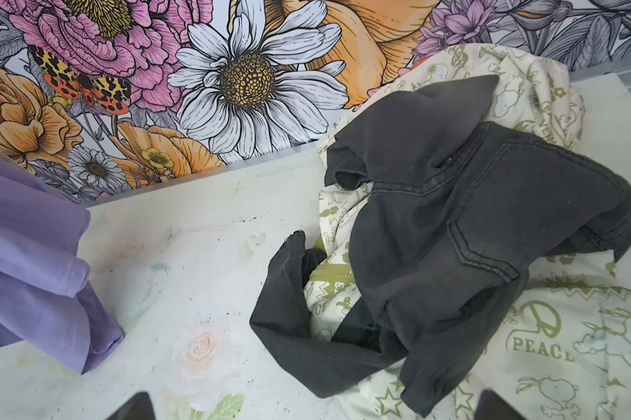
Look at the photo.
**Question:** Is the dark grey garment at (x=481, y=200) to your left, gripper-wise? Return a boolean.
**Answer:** false

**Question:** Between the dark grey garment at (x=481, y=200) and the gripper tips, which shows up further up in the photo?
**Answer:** the dark grey garment at (x=481, y=200)

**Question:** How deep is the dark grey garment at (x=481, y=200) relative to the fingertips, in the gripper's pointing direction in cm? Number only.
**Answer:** 18.0

